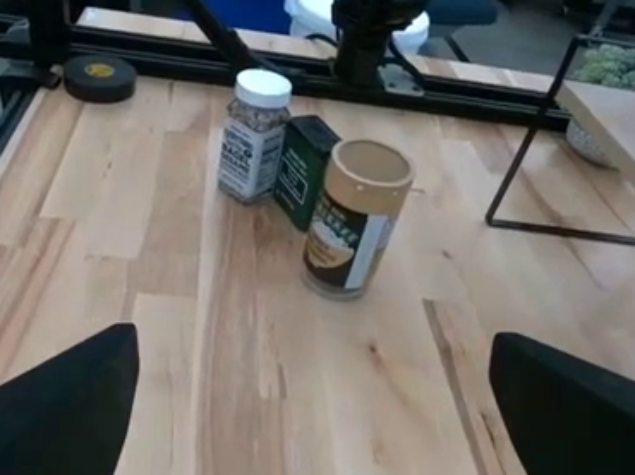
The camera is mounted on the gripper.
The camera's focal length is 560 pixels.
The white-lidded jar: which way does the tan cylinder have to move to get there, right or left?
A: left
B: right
A
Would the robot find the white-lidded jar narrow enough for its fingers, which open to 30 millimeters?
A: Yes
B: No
B
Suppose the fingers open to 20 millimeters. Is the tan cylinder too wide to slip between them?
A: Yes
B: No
A
